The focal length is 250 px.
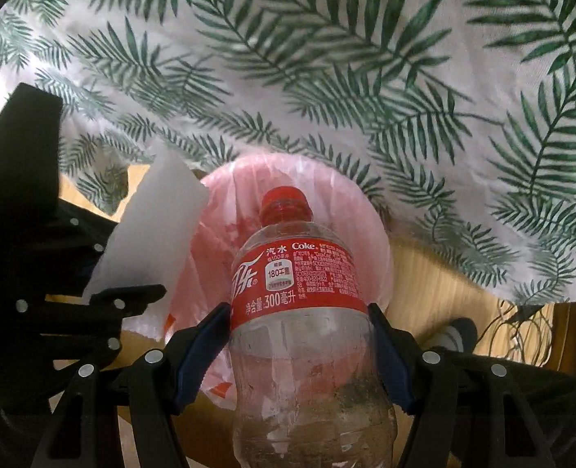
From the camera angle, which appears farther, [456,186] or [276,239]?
[456,186]

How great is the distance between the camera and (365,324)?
87 millimetres

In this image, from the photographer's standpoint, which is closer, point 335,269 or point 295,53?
point 335,269

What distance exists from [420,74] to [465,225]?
6.74 inches

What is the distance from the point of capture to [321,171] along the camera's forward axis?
286 mm

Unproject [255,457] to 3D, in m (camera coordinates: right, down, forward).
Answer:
(-0.012, 0.075, 0.059)

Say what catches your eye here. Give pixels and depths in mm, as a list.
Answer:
- wooden floor (429,275): 483 mm
- leaf-print cloth (335,83): 155 mm
- empty cola bottle (306,348): 73 mm

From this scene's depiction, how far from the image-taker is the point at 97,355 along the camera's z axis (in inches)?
3.49

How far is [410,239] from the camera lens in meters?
0.32

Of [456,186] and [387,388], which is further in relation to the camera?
[456,186]

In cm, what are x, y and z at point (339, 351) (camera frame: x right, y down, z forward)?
(1.7, 3.8, 7.5)

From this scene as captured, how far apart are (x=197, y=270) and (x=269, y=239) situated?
27.8 centimetres

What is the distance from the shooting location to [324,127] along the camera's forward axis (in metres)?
0.22

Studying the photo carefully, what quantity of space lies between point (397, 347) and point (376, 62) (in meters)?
0.15

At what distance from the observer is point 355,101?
0.544ft

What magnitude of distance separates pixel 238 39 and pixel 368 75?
90 mm

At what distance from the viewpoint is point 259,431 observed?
0.06 m

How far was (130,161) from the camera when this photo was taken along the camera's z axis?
0.47 meters
